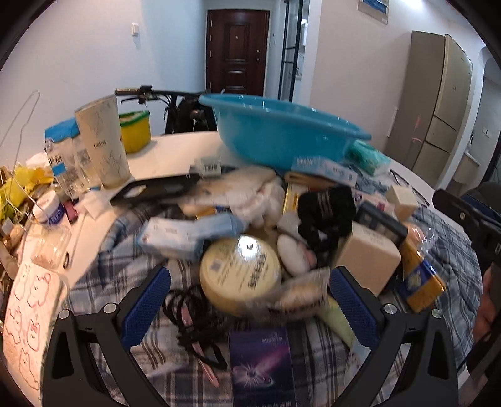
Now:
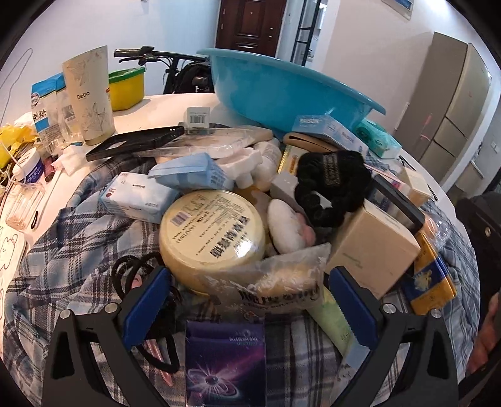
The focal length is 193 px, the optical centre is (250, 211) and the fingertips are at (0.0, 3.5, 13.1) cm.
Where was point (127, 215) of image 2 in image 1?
[162, 255]
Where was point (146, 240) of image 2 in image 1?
[184, 276]
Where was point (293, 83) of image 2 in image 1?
[288, 130]
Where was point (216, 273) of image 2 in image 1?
[251, 300]
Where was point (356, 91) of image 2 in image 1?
[342, 126]
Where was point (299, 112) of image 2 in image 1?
[296, 153]
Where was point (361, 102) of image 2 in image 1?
[347, 136]
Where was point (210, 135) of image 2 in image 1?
[222, 180]
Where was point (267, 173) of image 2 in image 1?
[275, 213]
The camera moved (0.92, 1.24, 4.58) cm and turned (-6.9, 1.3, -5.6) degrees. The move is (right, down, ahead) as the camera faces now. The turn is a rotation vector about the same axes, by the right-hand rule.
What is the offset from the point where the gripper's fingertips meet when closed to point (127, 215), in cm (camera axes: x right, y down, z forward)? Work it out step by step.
Match in image 1: (162, 255)
Lens distortion: too large to triangulate
Estimated depth: about 15.5 cm
Right of the camera: about -11.6 cm
Down from the camera: about 0.4 cm
From the fingertips = (right, down, depth) - fingertips = (-11.6, 0.4, 15.5) - (0.0, 3.5, 13.1) = (-11.6, -3.1, 2.4) cm
Would closing now pinch that exact spot? no
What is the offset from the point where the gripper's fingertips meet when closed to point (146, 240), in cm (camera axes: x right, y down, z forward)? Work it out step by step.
Match in image 1: (184, 276)
Lens distortion: too large to triangulate
Estimated depth: about 14.3 cm
Right of the camera: about -8.7 cm
Down from the camera: about 2.4 cm
From the fingertips = (right, down, depth) - fingertips = (-8.7, 2.4, 14.3) - (0.0, 3.5, 13.1) = (-8.7, -1.1, 1.2) cm
Would closing now pinch that exact spot? no
